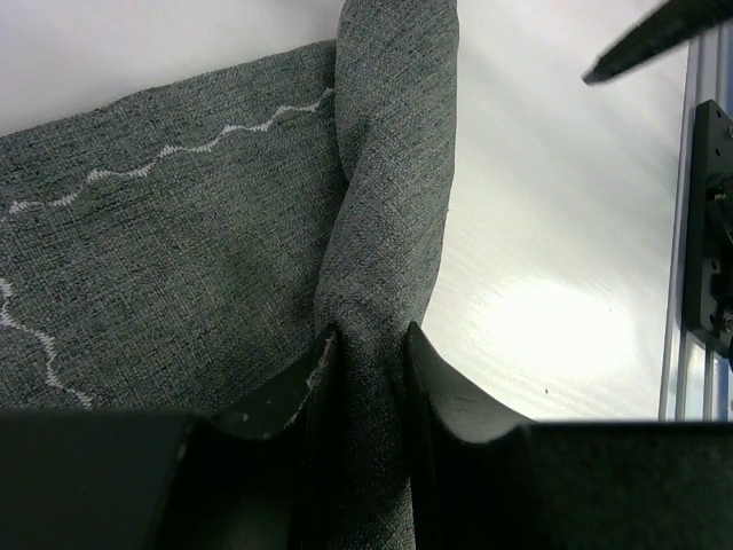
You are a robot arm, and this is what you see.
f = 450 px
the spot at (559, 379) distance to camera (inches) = 8.5
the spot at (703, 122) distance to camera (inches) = 13.5
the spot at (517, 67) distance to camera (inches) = 9.7
